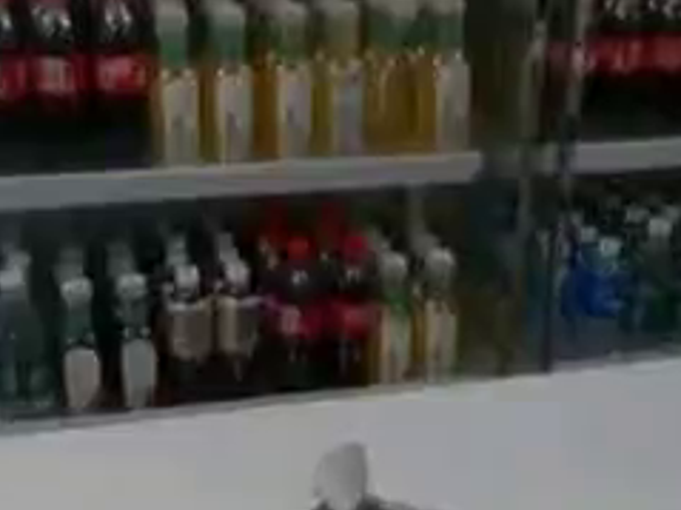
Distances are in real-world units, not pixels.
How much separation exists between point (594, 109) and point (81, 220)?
76.6cm

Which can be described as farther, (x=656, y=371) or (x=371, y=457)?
(x=656, y=371)

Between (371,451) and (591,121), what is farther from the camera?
(591,121)

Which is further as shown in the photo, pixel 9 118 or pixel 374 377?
pixel 374 377

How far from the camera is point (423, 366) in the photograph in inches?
53.74

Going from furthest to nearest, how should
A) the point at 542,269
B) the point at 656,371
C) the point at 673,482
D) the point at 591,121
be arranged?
the point at 591,121 → the point at 542,269 → the point at 656,371 → the point at 673,482

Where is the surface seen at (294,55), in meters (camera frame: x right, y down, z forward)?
(-0.060, -0.253, 1.209)

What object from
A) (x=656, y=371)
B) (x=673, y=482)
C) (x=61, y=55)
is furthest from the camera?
(x=61, y=55)

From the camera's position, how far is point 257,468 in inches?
16.58

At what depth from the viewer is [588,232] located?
145.8 cm

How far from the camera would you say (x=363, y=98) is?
124.8cm

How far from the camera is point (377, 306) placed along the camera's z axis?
4.326 feet

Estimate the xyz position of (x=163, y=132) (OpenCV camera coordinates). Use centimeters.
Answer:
(-22.2, -15.3, 117.8)

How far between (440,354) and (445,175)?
26.6cm

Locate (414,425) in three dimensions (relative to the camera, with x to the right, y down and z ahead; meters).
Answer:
(0.036, 0.084, 0.462)

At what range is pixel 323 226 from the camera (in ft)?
4.405

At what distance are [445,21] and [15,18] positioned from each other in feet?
1.772

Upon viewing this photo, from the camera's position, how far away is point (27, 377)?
1213mm

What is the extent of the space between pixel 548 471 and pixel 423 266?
0.923 m

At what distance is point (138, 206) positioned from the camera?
143.2cm

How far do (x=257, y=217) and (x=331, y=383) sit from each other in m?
0.269

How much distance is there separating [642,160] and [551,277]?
248 mm

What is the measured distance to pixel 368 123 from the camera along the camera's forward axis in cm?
126.0
